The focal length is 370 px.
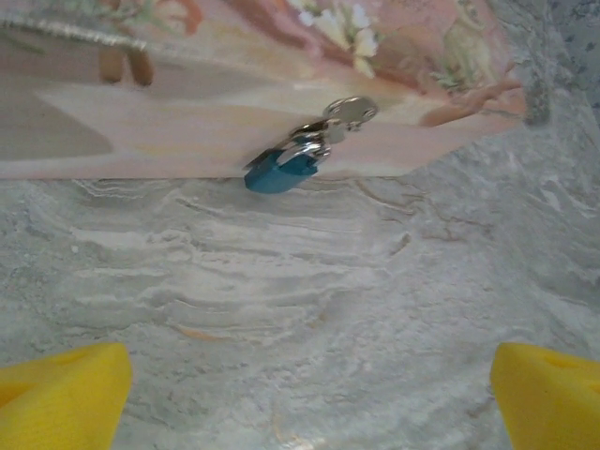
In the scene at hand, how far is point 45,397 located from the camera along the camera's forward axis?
6.6cm

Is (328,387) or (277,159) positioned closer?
(277,159)

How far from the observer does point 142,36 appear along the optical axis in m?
0.083

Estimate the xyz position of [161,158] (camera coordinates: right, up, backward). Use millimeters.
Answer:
(-56, 26, -143)

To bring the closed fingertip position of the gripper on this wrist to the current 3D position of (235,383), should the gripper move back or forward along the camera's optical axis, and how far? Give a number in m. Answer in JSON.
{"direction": "forward", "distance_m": 0.066}

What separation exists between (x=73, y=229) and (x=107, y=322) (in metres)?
0.038

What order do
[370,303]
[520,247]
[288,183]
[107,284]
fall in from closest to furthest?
1. [107,284]
2. [288,183]
3. [370,303]
4. [520,247]

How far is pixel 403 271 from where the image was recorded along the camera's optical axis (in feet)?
0.758

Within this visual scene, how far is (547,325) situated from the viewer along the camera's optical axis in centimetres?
30.4

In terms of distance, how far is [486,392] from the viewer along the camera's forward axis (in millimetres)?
242

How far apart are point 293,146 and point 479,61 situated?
10.3cm

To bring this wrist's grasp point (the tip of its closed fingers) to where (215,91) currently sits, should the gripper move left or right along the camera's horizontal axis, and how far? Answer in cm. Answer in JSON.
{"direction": "left", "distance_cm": 2.6}

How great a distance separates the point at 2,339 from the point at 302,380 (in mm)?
119

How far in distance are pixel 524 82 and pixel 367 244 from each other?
13.30 inches

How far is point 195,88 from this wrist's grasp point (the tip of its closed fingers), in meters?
0.078

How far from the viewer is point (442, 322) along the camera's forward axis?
0.779ft

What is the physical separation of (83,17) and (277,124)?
0.064 m

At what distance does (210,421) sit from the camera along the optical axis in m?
0.149

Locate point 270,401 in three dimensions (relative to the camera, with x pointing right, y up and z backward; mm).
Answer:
(-15, -79, -164)

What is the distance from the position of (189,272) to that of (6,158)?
0.249 feet

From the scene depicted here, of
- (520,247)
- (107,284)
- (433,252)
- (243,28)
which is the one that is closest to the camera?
(243,28)

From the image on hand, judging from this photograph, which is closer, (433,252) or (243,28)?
(243,28)

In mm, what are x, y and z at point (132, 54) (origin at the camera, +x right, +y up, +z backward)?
(-39, 39, -83)

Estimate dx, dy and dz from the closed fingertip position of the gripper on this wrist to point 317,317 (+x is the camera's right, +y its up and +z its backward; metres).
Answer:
(0.005, -0.012, -0.096)

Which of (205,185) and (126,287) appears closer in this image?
(126,287)

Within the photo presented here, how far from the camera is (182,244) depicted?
6.38 inches

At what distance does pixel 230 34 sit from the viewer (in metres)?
0.097
